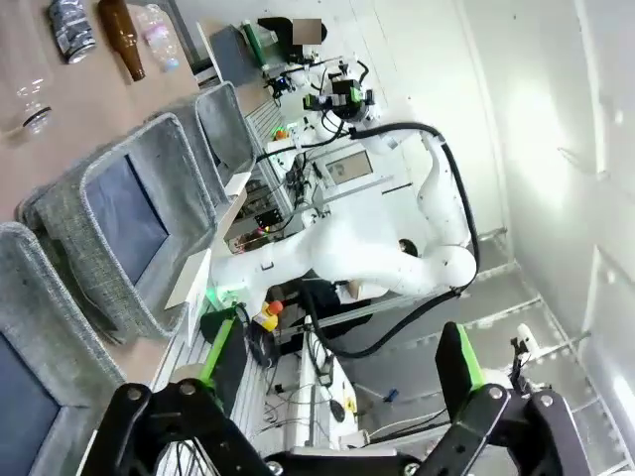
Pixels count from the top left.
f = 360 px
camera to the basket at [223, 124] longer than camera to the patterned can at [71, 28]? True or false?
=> true
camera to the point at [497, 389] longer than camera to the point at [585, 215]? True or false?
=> false
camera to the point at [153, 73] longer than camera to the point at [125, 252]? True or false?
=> true
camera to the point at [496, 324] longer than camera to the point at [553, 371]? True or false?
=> true
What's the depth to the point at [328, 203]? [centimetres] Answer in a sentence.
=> In this image, the depth of the point at [328, 203] is roughly 237.4 cm.
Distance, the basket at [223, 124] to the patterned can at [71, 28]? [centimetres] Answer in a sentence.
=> The patterned can at [71, 28] lies at a distance from the basket at [223, 124] of about 50.7 cm.
